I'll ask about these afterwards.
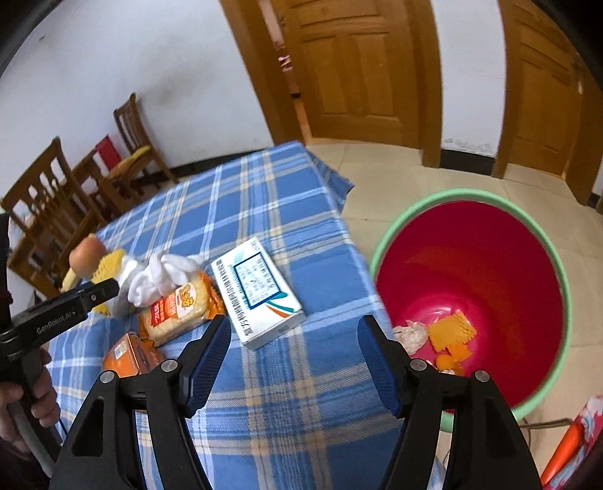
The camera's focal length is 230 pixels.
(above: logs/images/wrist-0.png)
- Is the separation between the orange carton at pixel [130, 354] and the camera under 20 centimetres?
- yep
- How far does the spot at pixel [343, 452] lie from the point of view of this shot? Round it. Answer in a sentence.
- The z-distance from the camera to the spot at pixel [343, 452] is 10 centimetres.
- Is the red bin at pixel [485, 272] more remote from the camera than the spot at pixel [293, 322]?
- yep
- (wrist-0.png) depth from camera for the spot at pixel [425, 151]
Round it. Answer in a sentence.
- The spot at pixel [425, 151] sits 103 centimetres from the camera.
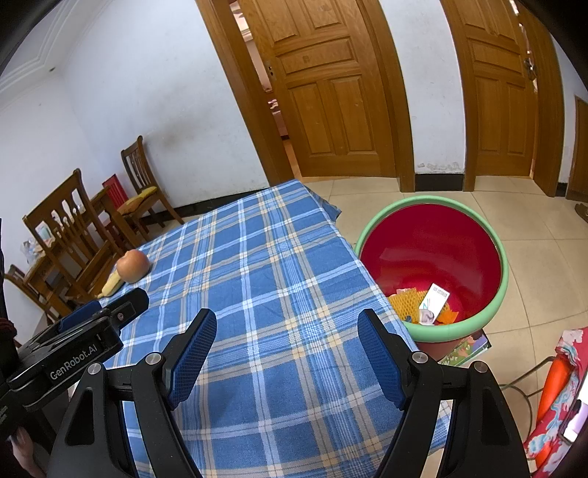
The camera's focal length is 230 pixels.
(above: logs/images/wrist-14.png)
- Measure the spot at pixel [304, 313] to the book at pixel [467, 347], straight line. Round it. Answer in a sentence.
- The distance of the spot at pixel [304, 313] from the book at pixel [467, 347] is about 41 centimetres.
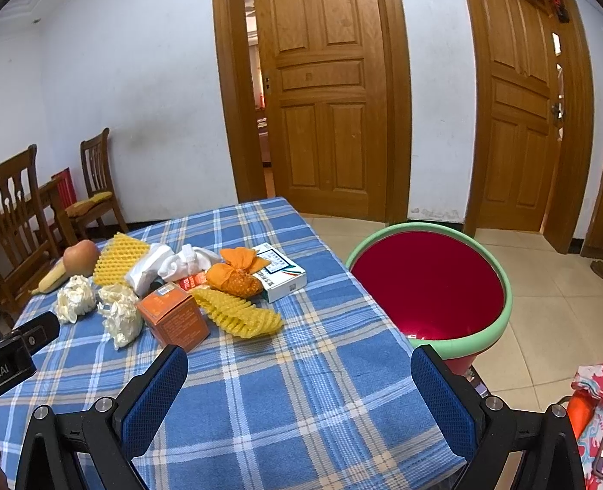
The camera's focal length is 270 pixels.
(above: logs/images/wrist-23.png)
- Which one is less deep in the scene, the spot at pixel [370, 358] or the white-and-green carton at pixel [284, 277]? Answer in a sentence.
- Comparing the spot at pixel [370, 358] and the white-and-green carton at pixel [284, 277], the smaller distance from the camera belongs to the spot at pixel [370, 358].
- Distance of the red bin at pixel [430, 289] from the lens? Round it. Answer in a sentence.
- Relative to the camera, the red bin at pixel [430, 289] sits at a depth of 45 centimetres.
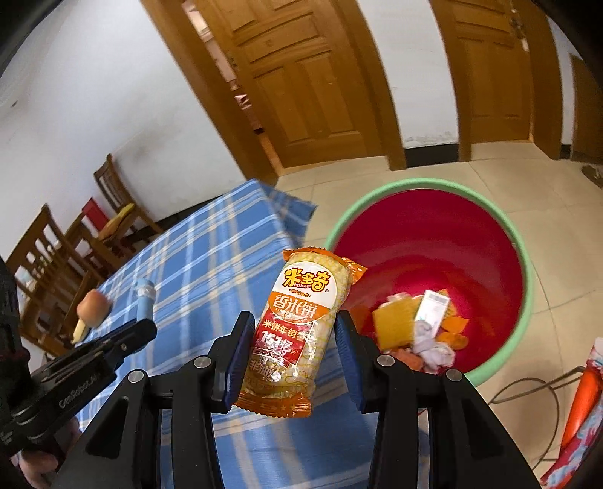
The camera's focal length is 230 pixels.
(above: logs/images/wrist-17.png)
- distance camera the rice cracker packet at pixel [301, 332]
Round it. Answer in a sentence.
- The rice cracker packet at pixel [301, 332] sits 11 centimetres from the camera.
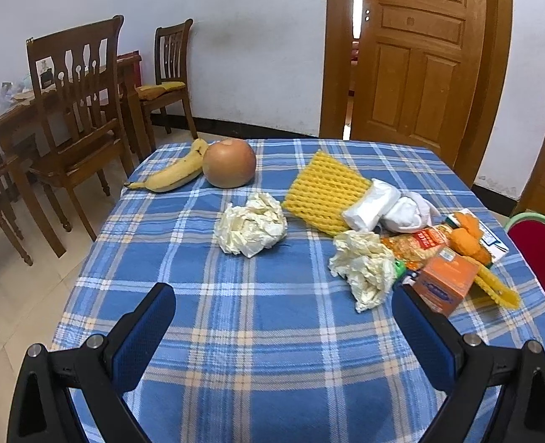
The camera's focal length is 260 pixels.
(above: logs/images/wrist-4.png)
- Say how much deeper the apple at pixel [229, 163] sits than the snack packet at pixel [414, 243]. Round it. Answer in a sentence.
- The extra depth of the apple at pixel [229, 163] over the snack packet at pixel [414, 243] is 7 centimetres.
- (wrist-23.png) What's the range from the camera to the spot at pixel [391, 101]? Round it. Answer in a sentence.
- The spot at pixel [391, 101] sits 119 centimetres from the camera.
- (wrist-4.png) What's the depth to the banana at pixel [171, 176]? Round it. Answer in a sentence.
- The banana at pixel [171, 176] has a depth from the camera of 33 centimetres.
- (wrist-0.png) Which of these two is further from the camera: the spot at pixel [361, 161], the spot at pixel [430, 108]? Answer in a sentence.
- For the spot at pixel [361, 161] versus the spot at pixel [430, 108], the deeper object is the spot at pixel [361, 161].
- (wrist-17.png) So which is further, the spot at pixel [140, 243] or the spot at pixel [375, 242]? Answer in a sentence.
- From the camera's viewpoint, the farther of the spot at pixel [140, 243] and the spot at pixel [375, 242] is the spot at pixel [140, 243].
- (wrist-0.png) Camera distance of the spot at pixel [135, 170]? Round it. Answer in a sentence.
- From where the picture was taken, the spot at pixel [135, 170] is about 132 centimetres away.
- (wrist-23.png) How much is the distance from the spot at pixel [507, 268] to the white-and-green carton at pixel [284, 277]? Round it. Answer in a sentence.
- distance from the spot at pixel [507, 268] to the white-and-green carton at pixel [284, 277] is roughly 143 centimetres
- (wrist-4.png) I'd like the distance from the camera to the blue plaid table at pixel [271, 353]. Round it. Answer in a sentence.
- The scene depth at the blue plaid table at pixel [271, 353] is 18 centimetres.
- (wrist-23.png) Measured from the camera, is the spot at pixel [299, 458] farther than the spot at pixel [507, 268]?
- nope
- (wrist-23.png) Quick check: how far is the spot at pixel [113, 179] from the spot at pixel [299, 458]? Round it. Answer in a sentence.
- The estimated distance from the spot at pixel [299, 458] to the spot at pixel [113, 179] is 218 centimetres.
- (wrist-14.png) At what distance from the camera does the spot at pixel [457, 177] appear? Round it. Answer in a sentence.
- The image puts the spot at pixel [457, 177] at a depth of 108 centimetres.
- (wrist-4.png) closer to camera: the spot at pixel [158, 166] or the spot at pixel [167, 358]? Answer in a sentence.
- Of the spot at pixel [158, 166] and the spot at pixel [167, 358], the camera is closer to the spot at pixel [167, 358].
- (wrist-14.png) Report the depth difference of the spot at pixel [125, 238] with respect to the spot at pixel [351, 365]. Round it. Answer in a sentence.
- The extra depth of the spot at pixel [125, 238] over the spot at pixel [351, 365] is 108 centimetres.
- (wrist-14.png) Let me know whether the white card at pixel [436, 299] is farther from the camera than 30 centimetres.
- yep
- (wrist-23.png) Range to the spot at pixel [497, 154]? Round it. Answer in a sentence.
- The z-distance from the camera to the spot at pixel [497, 154] is 128 centimetres.
